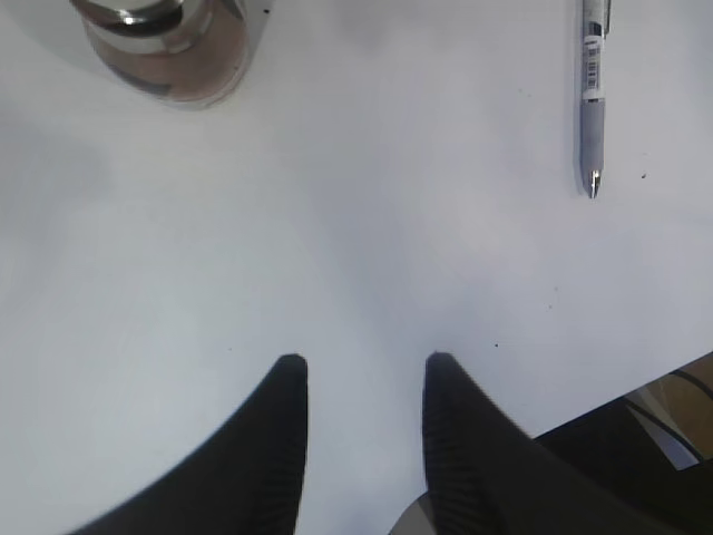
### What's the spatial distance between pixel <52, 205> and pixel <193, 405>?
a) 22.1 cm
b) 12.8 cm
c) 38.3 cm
b

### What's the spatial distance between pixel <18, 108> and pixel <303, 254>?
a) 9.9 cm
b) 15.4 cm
b

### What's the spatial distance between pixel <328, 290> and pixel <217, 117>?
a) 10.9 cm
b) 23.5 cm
a

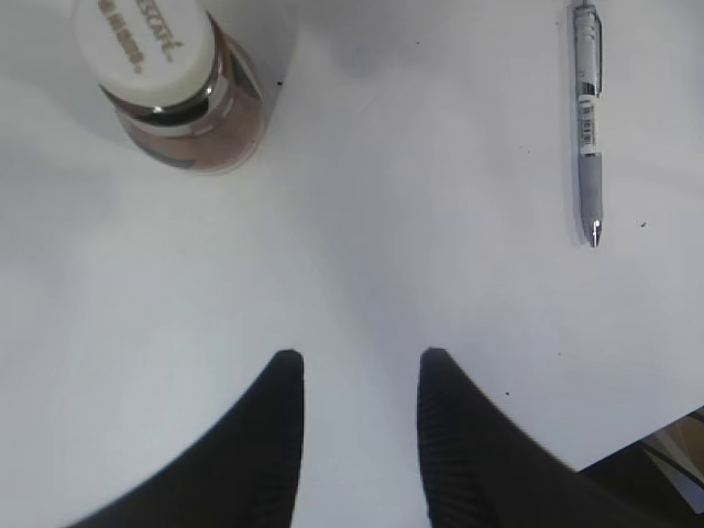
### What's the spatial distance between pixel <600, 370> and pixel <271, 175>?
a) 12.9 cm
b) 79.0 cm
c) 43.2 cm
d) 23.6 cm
d

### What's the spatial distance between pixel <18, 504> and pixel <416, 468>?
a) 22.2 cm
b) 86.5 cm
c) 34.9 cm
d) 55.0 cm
a

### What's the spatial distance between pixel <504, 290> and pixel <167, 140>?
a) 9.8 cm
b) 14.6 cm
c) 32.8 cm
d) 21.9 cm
d

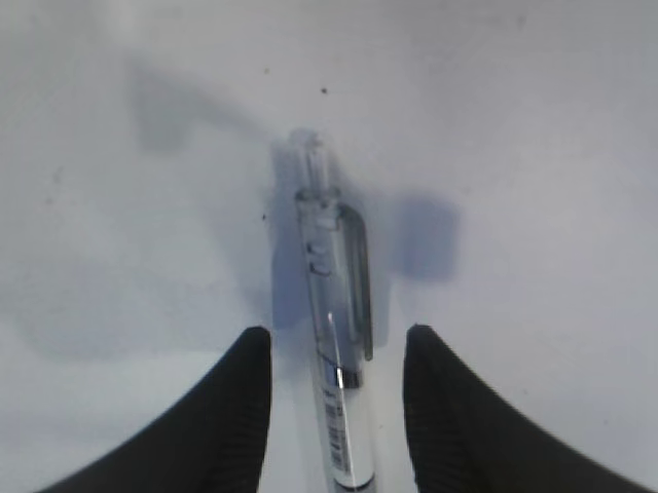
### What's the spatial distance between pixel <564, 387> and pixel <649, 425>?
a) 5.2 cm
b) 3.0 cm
b

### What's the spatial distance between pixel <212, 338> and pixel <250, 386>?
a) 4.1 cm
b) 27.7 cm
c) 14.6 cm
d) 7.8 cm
a

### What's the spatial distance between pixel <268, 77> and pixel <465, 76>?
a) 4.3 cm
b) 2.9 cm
a

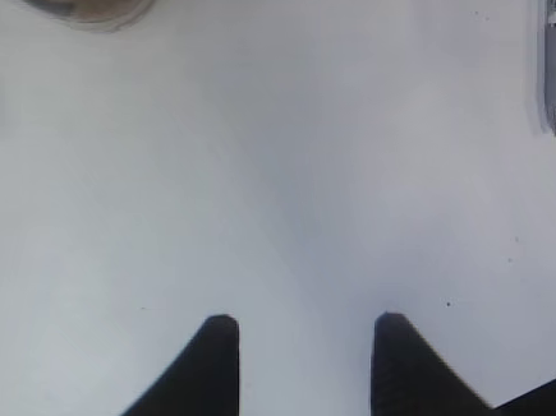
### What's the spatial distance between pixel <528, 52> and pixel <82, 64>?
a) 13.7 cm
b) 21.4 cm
b

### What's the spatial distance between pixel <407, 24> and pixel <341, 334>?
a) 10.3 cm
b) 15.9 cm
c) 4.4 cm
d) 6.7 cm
b

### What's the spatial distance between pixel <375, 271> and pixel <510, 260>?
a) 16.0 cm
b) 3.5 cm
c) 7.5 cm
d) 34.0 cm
c

